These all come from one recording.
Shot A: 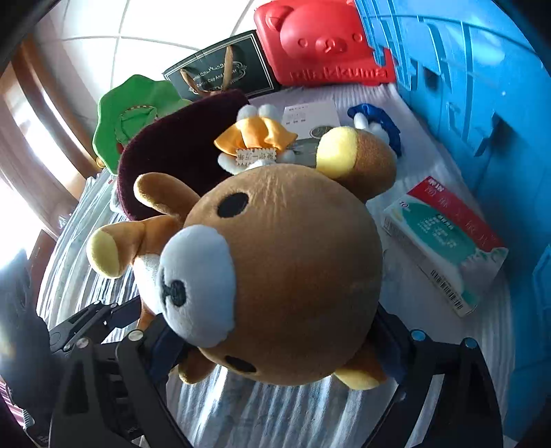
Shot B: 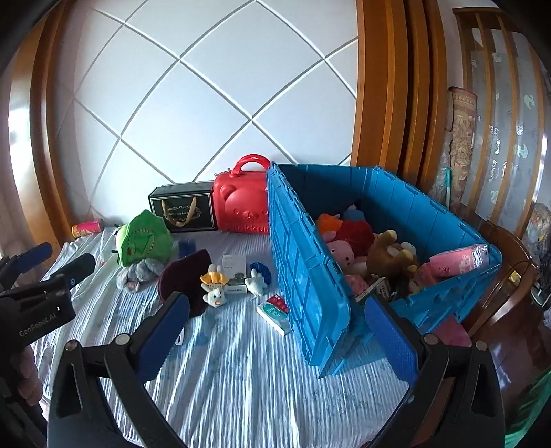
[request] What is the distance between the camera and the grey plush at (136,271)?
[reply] 55.9 centimetres from the camera.
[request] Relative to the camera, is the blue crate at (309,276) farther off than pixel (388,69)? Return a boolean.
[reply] False
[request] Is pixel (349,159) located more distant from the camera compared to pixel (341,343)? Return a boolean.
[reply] True
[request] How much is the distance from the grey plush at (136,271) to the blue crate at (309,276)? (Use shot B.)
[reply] Around 57.7 centimetres.
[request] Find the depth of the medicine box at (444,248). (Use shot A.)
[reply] It's roughly 11.3 centimetres from the lens.
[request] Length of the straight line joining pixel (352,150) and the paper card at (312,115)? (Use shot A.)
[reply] 18.8 centimetres
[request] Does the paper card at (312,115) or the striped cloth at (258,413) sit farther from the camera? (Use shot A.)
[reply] the paper card
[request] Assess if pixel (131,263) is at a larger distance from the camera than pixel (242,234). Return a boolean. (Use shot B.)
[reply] False
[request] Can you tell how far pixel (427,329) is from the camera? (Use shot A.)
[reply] Roughly 10.3 centimetres from the viewpoint.
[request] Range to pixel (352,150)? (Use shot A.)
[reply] It's roughly 8.2 centimetres from the lens.
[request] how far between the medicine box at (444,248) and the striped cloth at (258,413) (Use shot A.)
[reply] Around 17.2 centimetres, point to point.
